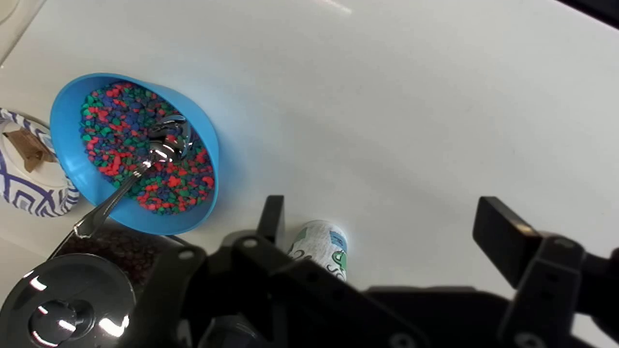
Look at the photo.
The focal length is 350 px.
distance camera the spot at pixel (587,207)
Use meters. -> 0.338
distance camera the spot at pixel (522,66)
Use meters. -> 0.293
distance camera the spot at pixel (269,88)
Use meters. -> 0.349
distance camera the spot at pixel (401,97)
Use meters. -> 0.326
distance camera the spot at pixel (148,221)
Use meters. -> 0.398
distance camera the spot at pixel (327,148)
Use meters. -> 0.367
